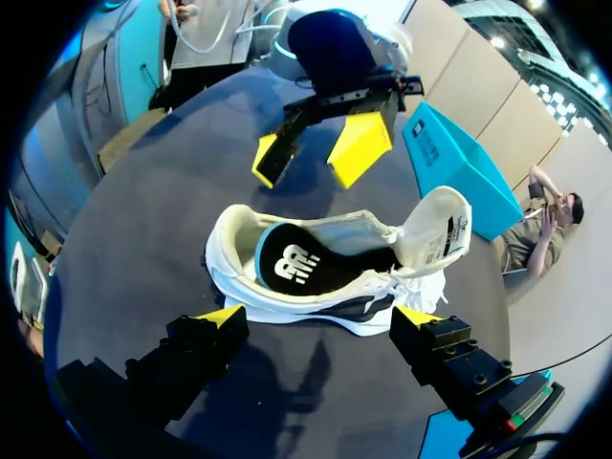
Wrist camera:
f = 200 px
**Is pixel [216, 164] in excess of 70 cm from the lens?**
no

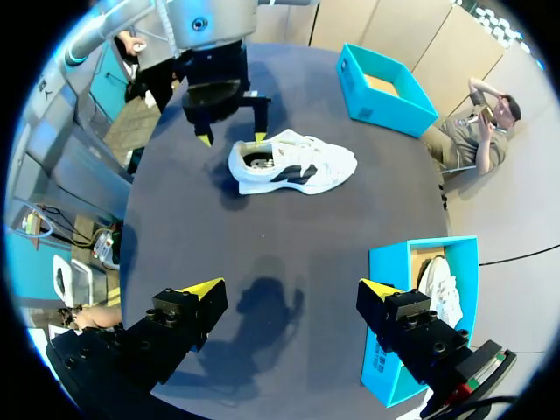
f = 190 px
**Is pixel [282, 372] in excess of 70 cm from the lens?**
no

